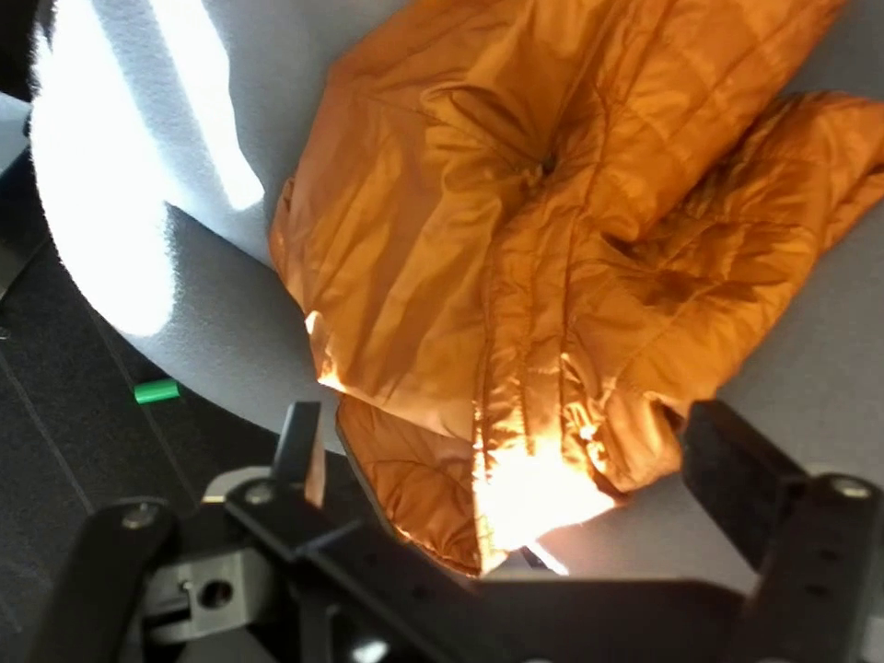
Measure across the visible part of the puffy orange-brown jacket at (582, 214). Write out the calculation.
Real size ≈ 38.2 cm
Edge pixels: (317, 366), (786, 98)
Size in the image = √((786 − 317)² + (366 − 98)²) = 540 px
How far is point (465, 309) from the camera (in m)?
0.452
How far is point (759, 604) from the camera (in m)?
0.079
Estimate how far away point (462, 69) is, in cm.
46.5
